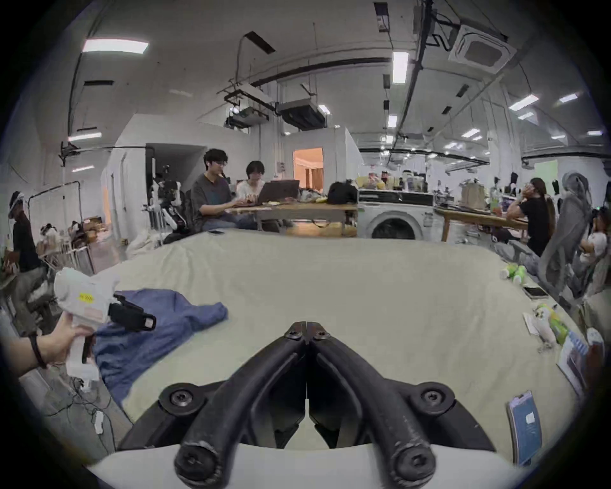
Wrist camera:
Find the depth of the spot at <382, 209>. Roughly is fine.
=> 124 cm
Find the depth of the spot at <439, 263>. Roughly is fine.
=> 61 cm
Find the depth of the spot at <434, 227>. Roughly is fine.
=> 113 cm
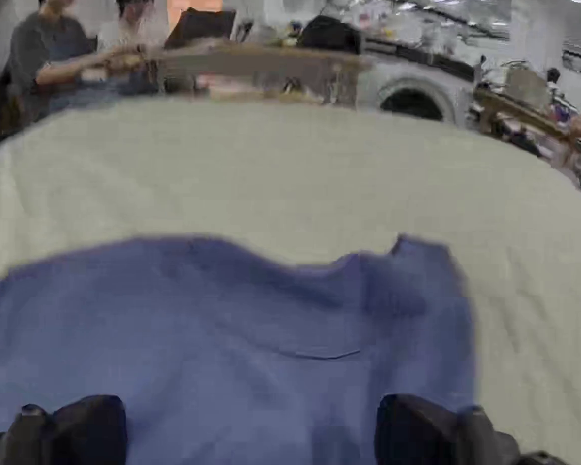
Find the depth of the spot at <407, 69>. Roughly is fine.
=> 107 cm
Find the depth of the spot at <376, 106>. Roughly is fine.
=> 120 cm
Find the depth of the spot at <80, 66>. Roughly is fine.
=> 86 cm
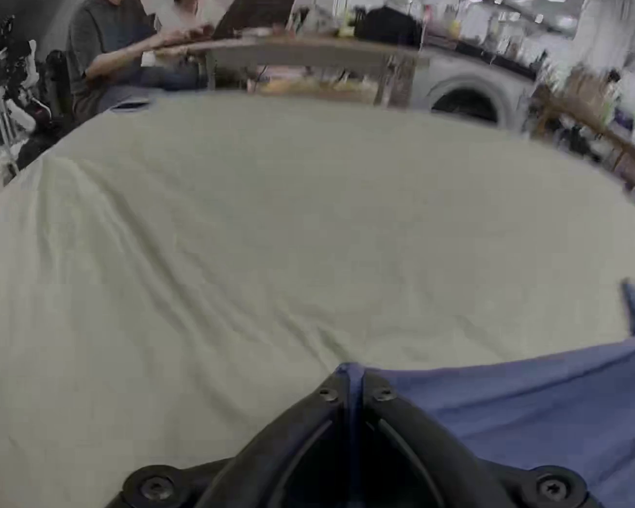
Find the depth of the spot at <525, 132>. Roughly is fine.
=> 104 cm
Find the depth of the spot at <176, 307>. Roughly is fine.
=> 22 cm
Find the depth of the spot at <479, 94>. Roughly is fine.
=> 97 cm
